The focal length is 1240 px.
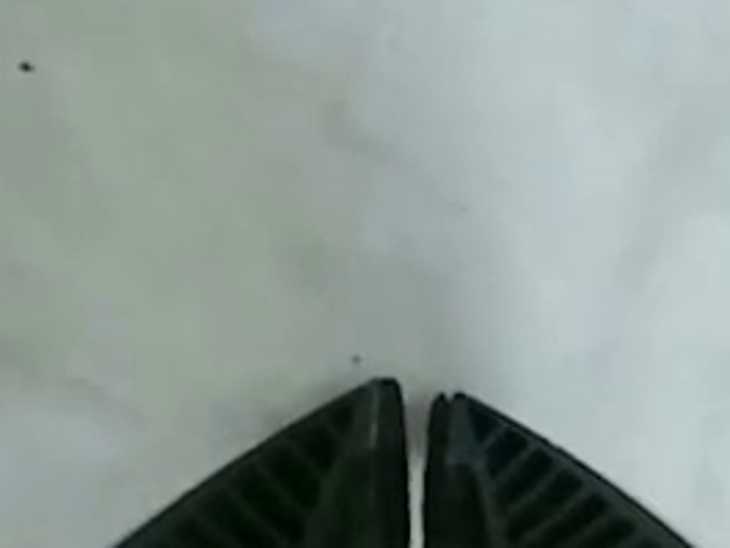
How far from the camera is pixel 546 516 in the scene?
101 millimetres

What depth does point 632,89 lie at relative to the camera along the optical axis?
0.101 m

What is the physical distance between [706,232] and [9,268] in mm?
60

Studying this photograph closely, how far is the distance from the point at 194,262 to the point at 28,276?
0.014m

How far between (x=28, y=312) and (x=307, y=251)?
0.025 m

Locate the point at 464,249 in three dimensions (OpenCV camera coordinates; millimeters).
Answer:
(8, -2, 105)

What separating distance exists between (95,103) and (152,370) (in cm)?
2.7

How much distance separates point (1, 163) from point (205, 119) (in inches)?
0.67

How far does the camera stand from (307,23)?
9.4cm

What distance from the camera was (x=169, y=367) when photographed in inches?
4.54

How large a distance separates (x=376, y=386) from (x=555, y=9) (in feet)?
0.125

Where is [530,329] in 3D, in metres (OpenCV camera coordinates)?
(0.015, 0.005, 0.113)

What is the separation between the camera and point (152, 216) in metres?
0.105

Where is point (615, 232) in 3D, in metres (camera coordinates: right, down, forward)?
(0.022, -0.004, 0.108)

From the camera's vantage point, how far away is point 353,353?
0.116 metres

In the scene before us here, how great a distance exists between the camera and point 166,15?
0.095 metres

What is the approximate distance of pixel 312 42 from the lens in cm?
9.5

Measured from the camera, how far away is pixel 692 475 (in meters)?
0.119
